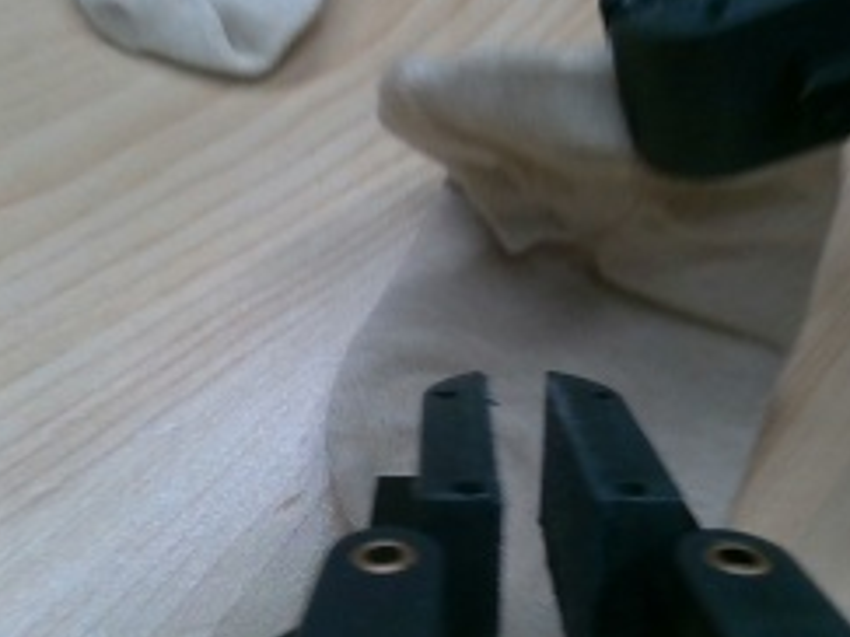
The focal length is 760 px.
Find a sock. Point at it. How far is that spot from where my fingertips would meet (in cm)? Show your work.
Where the fingertips would meet: pixel (505, 446), depth ≈ 11.4 cm
Sock: pixel (222, 22), depth ≈ 19.3 cm
Ahead = object depth - fingertip depth = 19.3 - 11.4 = 7.9 cm
Right of the fingertips ≈ -6.6 cm
Down from the fingertips ≈ -10.3 cm
Total distance = √(ahead² + right² + down²) = √(7.9² + (-6.6)² + (-10.3)²) = 14.6 cm
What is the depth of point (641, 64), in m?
0.091
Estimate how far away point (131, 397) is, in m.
0.148
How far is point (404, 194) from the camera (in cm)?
18.4
